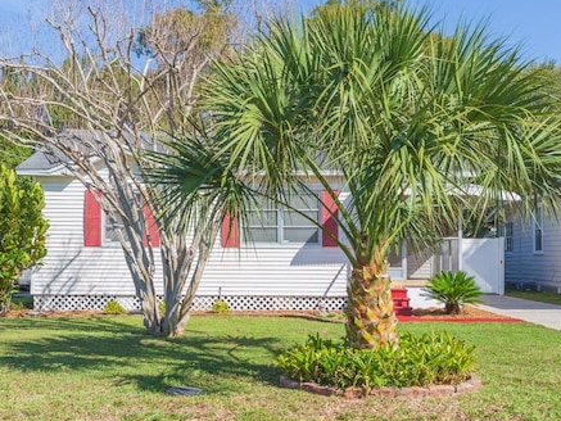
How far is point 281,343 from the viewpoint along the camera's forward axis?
34.5ft

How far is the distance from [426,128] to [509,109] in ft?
2.99

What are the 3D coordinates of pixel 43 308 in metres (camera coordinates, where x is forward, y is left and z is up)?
(16.28, 5.72, -2.37)

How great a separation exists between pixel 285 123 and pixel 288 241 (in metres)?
9.51

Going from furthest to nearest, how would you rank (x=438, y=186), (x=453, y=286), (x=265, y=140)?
(x=453, y=286)
(x=265, y=140)
(x=438, y=186)

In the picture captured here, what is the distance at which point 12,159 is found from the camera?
31.3m

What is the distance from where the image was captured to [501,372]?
26.6 feet

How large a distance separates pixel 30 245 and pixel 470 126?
11747 mm

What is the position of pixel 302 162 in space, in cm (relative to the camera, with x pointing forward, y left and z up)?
(692, -22, 49)

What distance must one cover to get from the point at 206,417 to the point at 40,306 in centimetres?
1141

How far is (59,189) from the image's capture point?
16.1 m

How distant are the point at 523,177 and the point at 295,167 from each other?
2.30 m

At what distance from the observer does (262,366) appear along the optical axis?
8.49 m

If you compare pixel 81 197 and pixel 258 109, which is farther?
pixel 81 197

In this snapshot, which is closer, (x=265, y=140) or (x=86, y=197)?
(x=265, y=140)

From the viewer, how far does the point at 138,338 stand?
454 inches

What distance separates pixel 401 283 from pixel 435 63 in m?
10.7

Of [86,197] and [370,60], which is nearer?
[370,60]

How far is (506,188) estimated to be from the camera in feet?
24.7

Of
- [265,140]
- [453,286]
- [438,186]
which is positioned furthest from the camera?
[453,286]

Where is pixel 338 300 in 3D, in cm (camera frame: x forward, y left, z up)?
(1606, -138, -216)

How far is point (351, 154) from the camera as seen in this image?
22.2 feet

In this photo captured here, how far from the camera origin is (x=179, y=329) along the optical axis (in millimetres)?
11780
